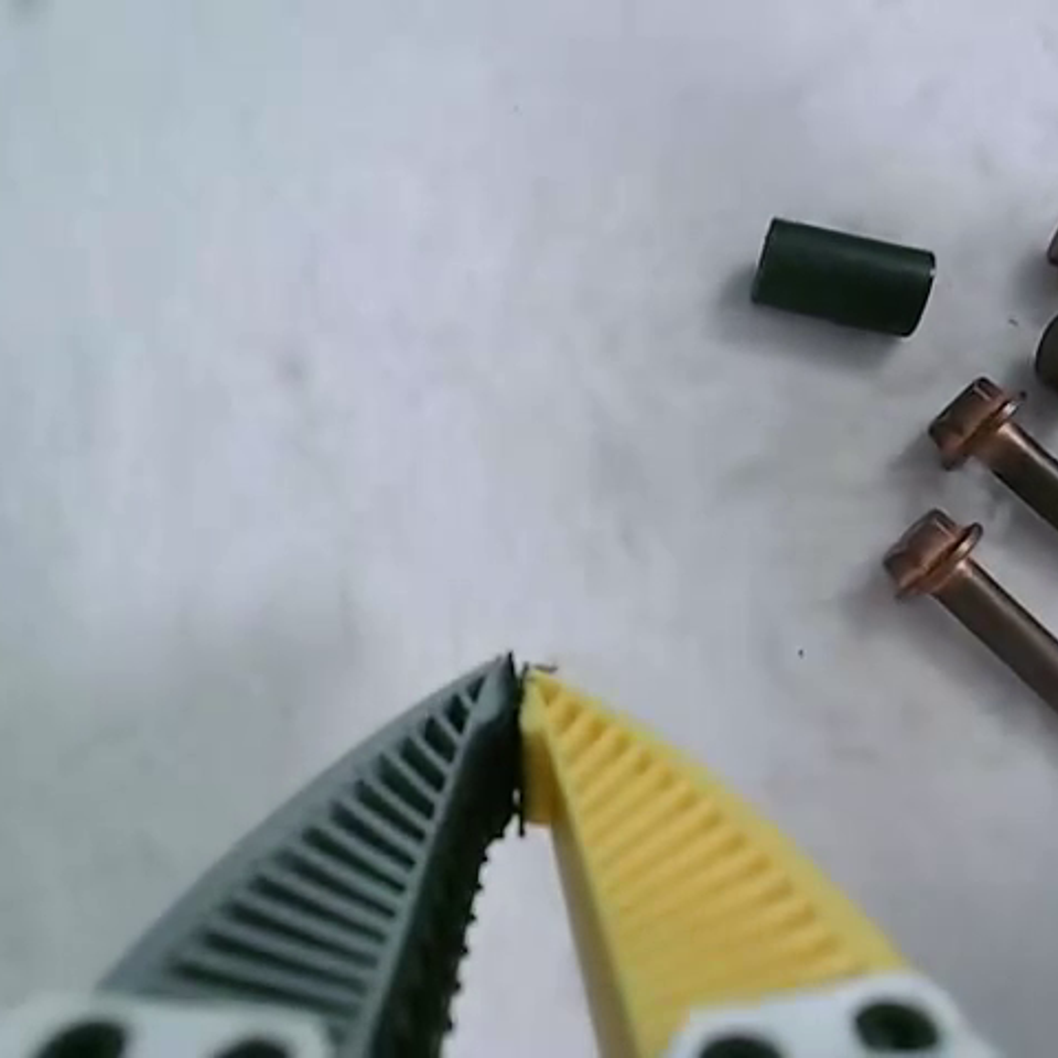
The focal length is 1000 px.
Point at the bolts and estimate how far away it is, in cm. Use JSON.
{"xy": [1048, 653], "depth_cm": 16.7}
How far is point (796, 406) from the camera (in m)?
0.189
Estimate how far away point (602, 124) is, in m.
0.205
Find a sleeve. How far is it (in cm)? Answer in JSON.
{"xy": [845, 276], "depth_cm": 18.5}
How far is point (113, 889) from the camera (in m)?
0.164
